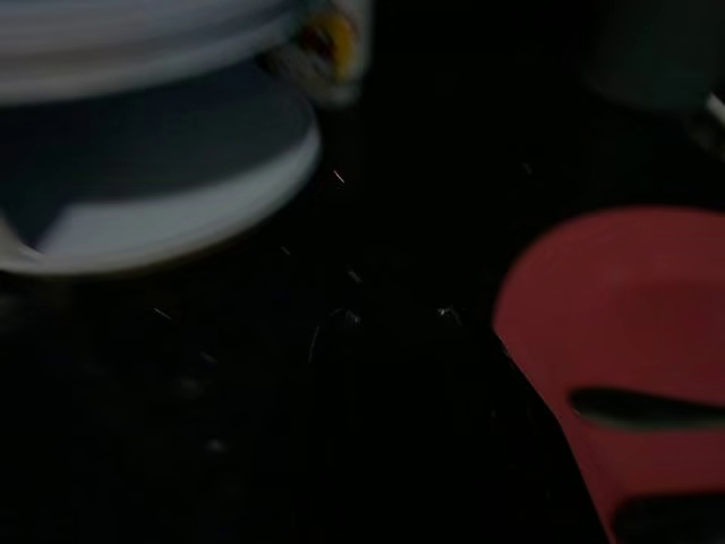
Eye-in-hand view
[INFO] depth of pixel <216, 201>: 10 inches.
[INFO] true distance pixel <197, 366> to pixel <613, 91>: 15 inches.
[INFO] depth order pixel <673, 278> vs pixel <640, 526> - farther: Pixel <673, 278>.
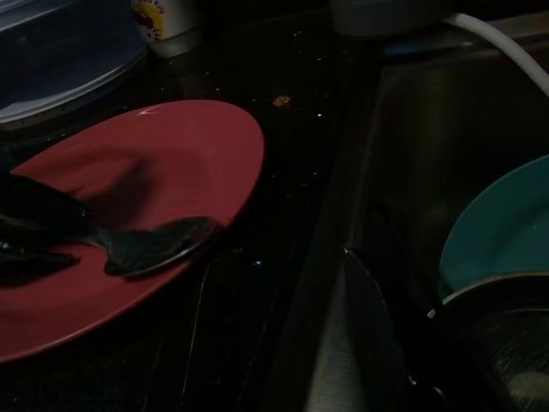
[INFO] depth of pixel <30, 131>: 17 inches.
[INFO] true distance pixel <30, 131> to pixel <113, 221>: 11 inches.
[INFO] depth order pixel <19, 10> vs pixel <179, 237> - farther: Pixel <19, 10>.
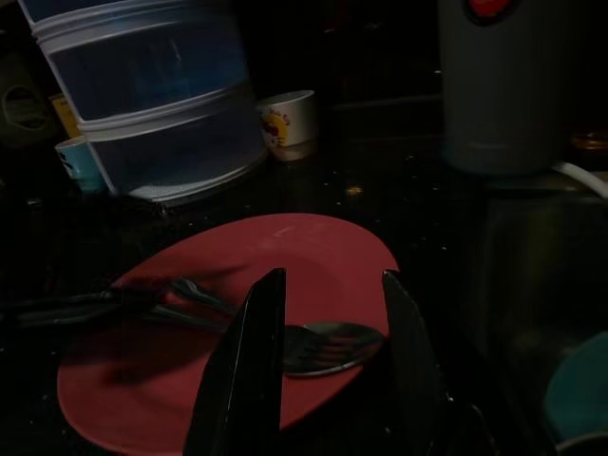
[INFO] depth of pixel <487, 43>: 13 inches.
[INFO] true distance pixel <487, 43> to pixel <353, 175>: 8 inches.
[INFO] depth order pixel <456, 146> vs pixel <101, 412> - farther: Pixel <456, 146>.
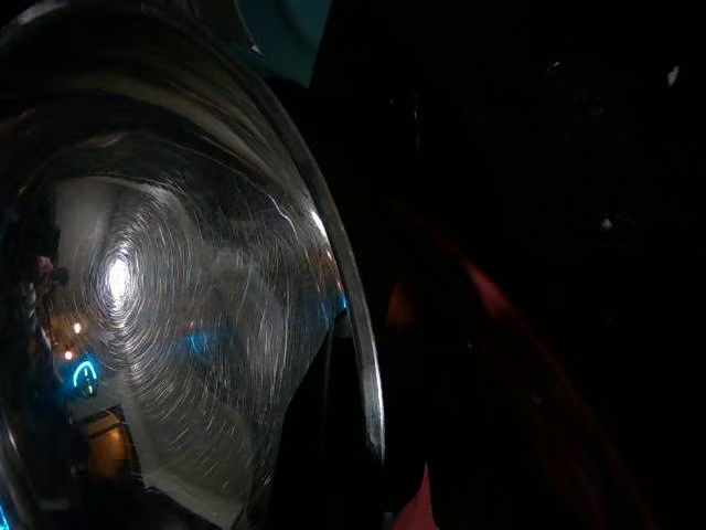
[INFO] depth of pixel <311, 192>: 3 inches.
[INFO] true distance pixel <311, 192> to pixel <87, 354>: 5 inches.
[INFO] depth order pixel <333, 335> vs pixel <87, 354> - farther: Pixel <87, 354>.
